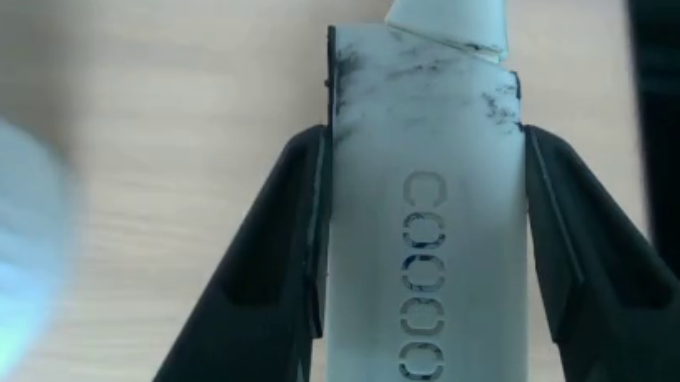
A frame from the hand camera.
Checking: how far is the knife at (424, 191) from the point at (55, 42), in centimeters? Best guess: 37.5 cm.
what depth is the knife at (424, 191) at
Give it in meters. The depth is 0.134 m.
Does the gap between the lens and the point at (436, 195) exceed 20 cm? No
